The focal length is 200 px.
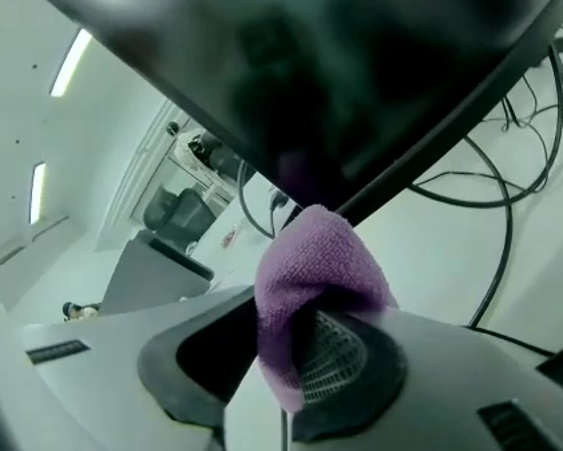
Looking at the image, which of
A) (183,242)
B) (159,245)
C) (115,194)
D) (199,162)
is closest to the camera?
(159,245)

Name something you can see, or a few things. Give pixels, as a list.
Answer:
- dark monitor [330,0]
- cloth [314,280]

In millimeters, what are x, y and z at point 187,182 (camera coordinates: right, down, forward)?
(-1914, -831, 3806)

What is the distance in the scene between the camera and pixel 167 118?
2616 mm

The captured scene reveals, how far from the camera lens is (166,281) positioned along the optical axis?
53.1 cm

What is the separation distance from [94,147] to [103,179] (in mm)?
681

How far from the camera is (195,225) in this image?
48.03 inches

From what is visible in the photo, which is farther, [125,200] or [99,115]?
[125,200]

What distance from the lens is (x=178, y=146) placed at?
7.116 ft

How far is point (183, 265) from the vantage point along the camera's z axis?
52.9 centimetres

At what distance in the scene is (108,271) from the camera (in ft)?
12.225

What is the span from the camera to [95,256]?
367.0 cm

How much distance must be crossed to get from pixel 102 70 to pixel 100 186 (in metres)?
2.329

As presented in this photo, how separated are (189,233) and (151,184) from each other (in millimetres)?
3353

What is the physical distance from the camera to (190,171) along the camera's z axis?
12.116 ft

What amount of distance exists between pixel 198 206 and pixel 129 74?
3220 mm

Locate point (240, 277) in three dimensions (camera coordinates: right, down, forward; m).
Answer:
(-0.101, 0.131, 0.498)

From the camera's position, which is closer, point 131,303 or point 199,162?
point 131,303
